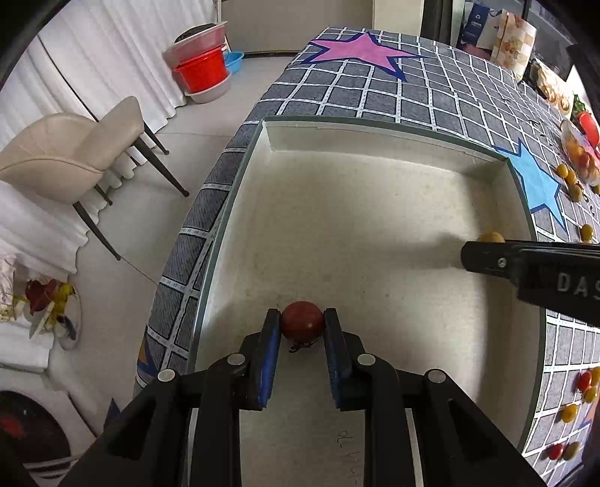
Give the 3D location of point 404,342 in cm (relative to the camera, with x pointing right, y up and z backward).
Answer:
(6.0, -5.2, -12.0)

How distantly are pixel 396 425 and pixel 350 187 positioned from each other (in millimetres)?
151

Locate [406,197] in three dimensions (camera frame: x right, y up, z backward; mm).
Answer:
(77, 43, -155)

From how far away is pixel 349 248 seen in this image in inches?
5.71

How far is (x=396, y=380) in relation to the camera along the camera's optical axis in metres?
0.063

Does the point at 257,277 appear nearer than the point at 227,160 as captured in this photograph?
Yes

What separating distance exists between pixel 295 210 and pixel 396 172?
8.6 centimetres

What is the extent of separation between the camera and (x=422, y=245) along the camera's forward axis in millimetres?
140

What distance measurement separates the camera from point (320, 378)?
0.389 ft

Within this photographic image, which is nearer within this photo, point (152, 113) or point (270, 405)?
point (270, 405)

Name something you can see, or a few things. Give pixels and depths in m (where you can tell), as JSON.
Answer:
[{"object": "tan fruit", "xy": [490, 237], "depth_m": 0.114}, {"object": "beige chair", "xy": [75, 150]}, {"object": "dark red tomato", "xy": [302, 324], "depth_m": 0.111}, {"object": "shallow cream tray", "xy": [360, 225], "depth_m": 0.150}]

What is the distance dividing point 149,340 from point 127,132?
73.9 centimetres

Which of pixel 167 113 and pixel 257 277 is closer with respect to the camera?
pixel 257 277

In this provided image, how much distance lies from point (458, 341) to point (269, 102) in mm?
281

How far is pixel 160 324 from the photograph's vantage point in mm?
143

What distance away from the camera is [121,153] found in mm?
527

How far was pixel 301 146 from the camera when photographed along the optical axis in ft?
0.580

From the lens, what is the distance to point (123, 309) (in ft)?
2.443
